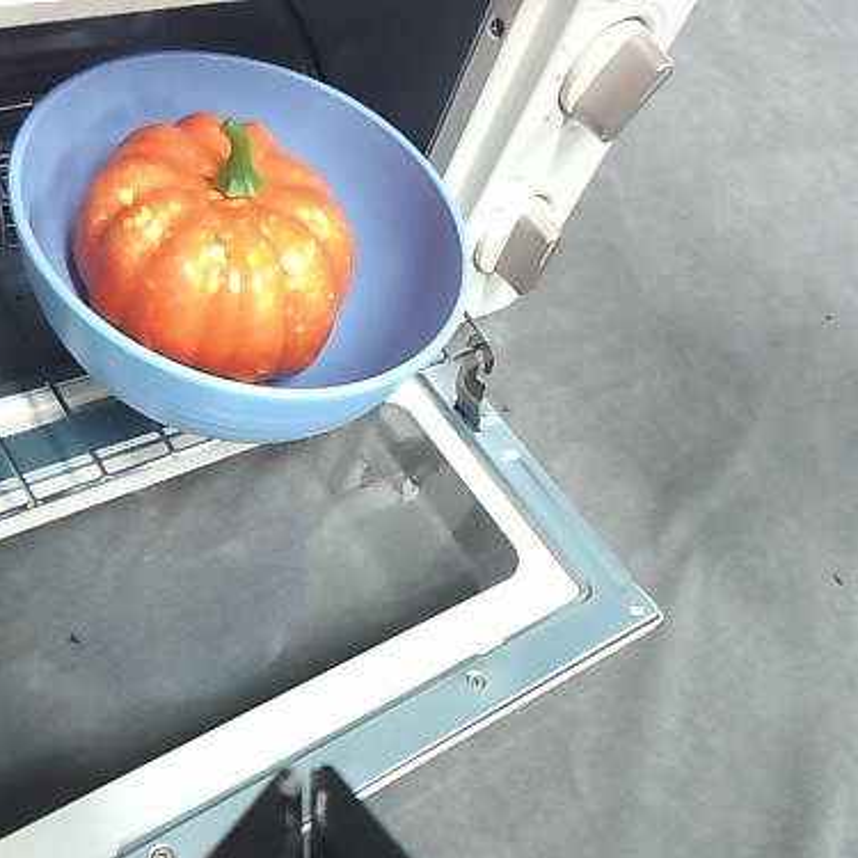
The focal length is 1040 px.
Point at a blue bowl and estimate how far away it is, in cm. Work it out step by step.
Location: (410, 250)
Edges: (19, 245), (463, 245)
Size in the image = 463 - 19 = 444 px
Actual size ≈ 13.9 cm
Distance = focal length · actual size / size in the image = 1040 · 13.9 / 444 = 32.6 cm
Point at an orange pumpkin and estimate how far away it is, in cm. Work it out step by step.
Location: (216, 245)
Edges: (91, 190), (345, 295)
Size in the image = √((345 - 91)² + (295 - 190)²) = 275 px
Actual size ≈ 8.3 cm
Distance = focal length · actual size / size in the image = 1040 · 8.3 / 275 = 31.4 cm
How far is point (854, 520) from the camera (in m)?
0.51
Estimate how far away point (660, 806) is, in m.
0.39
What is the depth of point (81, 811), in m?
0.30
